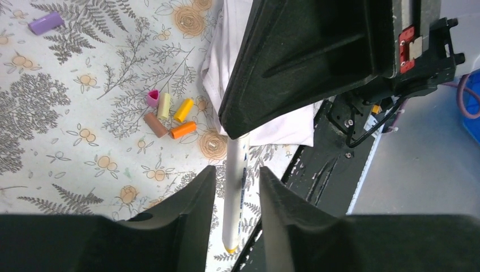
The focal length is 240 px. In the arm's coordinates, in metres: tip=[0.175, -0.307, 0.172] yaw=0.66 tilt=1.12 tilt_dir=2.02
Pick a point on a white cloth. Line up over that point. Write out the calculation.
White cloth: pixel (288, 130)
Going straight down, the gripper lands at: (236, 170)
Offset right in the picture ≈ 0.136 m
Offset up in the picture ≈ 0.069 m
Picture right, in the arm's axes = (cos(yaw), sin(yaw)) = (cos(0.66), sin(0.66)) = (0.790, 0.613)
Picture up, in the arm's axes = (-sin(yaw), cos(yaw)) = (-0.613, 0.790)
Move = offset right × picture right + offset up × picture up = 0.136 × (0.790, 0.613) + 0.069 × (-0.613, 0.790) = (0.065, 0.138) m
Goal = tip + move = (0.175, -0.307) + (0.065, 0.138) = (0.240, -0.169) m
Length of the move = √(0.065² + 0.138²) = 0.153 m
Lined up before the move (within 0.02 m)? 0.153 ≥ 0.02, so no
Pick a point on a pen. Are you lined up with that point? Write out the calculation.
Pen: pixel (237, 145)
Going straight down, the gripper lands at: (236, 170)
Offset right in the picture ≈ -0.004 m
Offset up in the picture ≈ 0.012 m
Picture right, in the arm's axes = (cos(yaw), sin(yaw)) = (cos(0.66), sin(0.66)) = (0.790, 0.613)
Picture up, in the arm's axes = (-sin(yaw), cos(yaw)) = (-0.613, 0.790)
Move = offset right × picture right + offset up × picture up = -0.004 × (0.790, 0.613) + 0.012 × (-0.613, 0.790) = (-0.011, 0.007) m
Goal = tip + move = (0.175, -0.307) + (-0.011, 0.007) = (0.164, -0.300) m
Length of the move = √((-0.011)² + 0.007²) = 0.013 m
Lined up (within 0.02 m)? 0.013 < 0.02, so yes
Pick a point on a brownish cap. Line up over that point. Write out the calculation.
Brownish cap: pixel (159, 130)
Going straight down, the gripper lands at: (236, 170)
Offset right in the picture ≈ -0.033 m
Offset up in the picture ≈ 0.056 m
Picture right, in the arm's axes = (cos(yaw), sin(yaw)) = (cos(0.66), sin(0.66)) = (0.790, 0.613)
Picture up, in the arm's axes = (-sin(yaw), cos(yaw)) = (-0.613, 0.790)
Move = offset right × picture right + offset up × picture up = -0.033 × (0.790, 0.613) + 0.056 × (-0.613, 0.790) = (-0.060, 0.024) m
Goal = tip + move = (0.175, -0.307) + (-0.060, 0.024) = (0.115, -0.283) m
Length of the move = √((-0.060)² + 0.024²) = 0.065 m
Lined up before the move (within 0.02 m)? 0.065 ≥ 0.02, so no
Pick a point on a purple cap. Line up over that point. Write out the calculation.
Purple cap: pixel (50, 21)
Going straight down, the gripper lands at: (236, 170)
Offset right in the picture ≈ -0.153 m
Offset up in the picture ≈ 0.163 m
Picture right, in the arm's axes = (cos(yaw), sin(yaw)) = (cos(0.66), sin(0.66)) = (0.790, 0.613)
Picture up, in the arm's axes = (-sin(yaw), cos(yaw)) = (-0.613, 0.790)
Move = offset right × picture right + offset up × picture up = -0.153 × (0.790, 0.613) + 0.163 × (-0.613, 0.790) = (-0.221, 0.035) m
Goal = tip + move = (0.175, -0.307) + (-0.221, 0.035) = (-0.046, -0.272) m
Length of the move = √((-0.221)² + 0.035²) = 0.224 m
Lined up before the move (within 0.02 m)? 0.224 ≥ 0.02, so no
